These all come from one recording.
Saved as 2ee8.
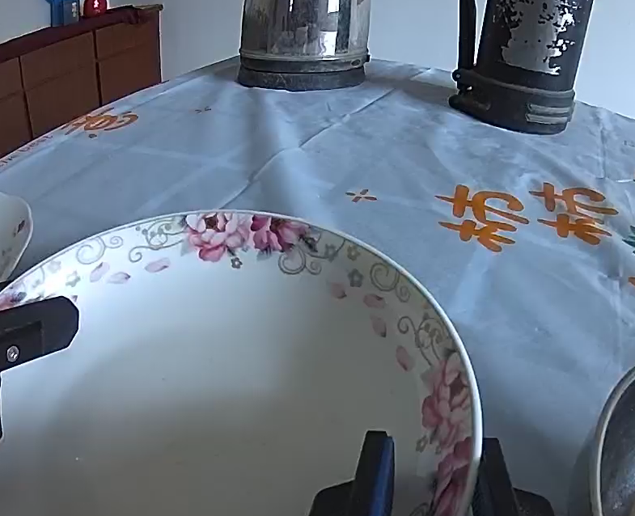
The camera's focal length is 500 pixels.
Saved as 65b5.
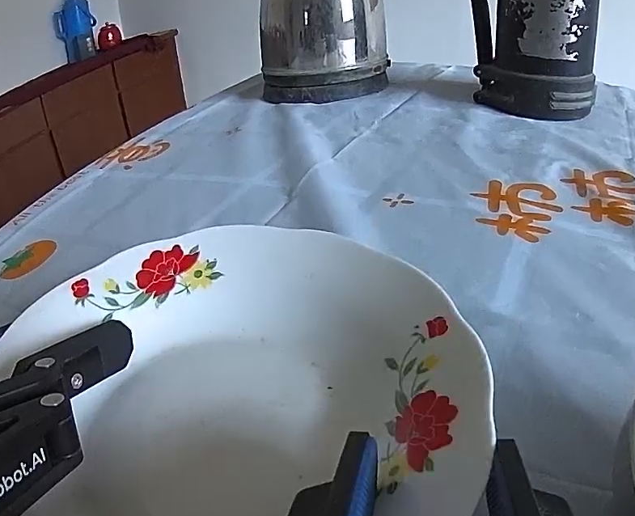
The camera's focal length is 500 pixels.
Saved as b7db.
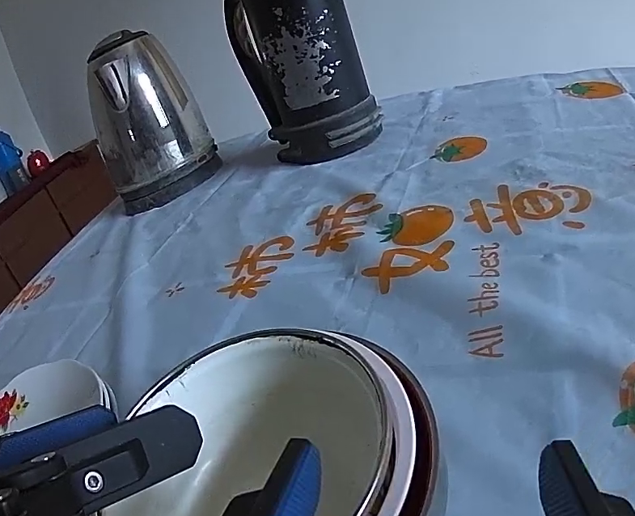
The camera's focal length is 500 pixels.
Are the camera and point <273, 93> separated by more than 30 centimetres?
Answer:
Yes
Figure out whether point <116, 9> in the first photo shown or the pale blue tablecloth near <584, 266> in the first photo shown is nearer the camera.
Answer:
The pale blue tablecloth near <584, 266> in the first photo shown
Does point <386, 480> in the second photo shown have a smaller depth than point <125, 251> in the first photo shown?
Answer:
Yes
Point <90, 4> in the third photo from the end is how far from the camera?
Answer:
199.1 centimetres
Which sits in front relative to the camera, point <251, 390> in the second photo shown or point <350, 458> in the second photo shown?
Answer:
Point <350, 458> in the second photo shown
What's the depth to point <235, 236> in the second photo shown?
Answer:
20.5 centimetres
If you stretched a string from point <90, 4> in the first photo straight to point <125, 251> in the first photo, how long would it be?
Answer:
242.5 centimetres
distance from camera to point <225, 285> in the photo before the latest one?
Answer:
20.1 centimetres
